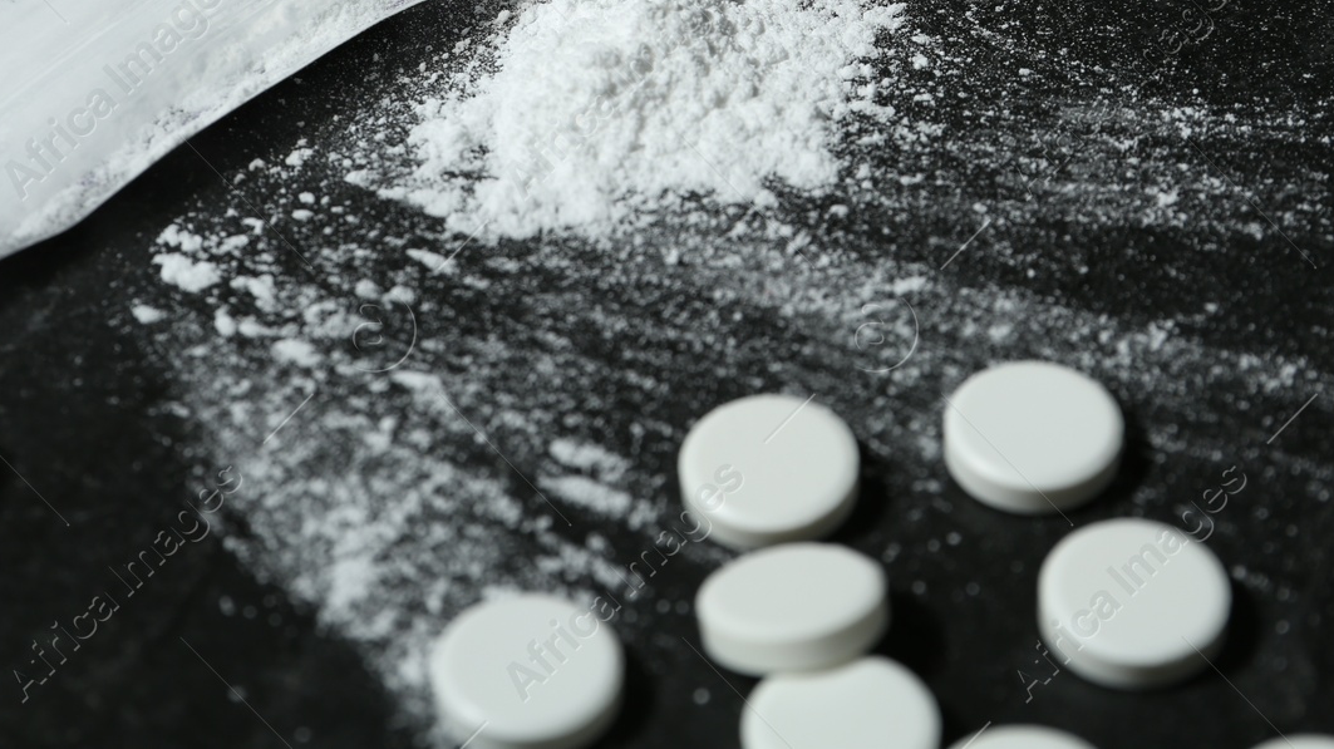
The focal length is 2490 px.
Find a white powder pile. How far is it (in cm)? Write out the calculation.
Pixel: (654, 87)
Edges: (400, 187), (899, 6)
Span in the image = √((899 − 400)² + (187 − 6)²) = 531 px
True span ≈ 4.7 cm
Distance from the camera = focal length × true span / span in the image = 2490 × 4.7 / 531 = 22.0 cm
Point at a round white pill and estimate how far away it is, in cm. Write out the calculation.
Pixel: (1133, 604)
Edges: (1037, 594), (1230, 615)
Span in the image = √((1230 − 1037)² + (615 − 594)²) = 194 px
True span ≈ 1.4 cm
Distance from the camera = focal length × true span / span in the image = 2490 × 1.4 / 194 = 18.0 cm
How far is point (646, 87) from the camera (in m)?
0.222
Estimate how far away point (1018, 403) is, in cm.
19.6
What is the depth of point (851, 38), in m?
0.229
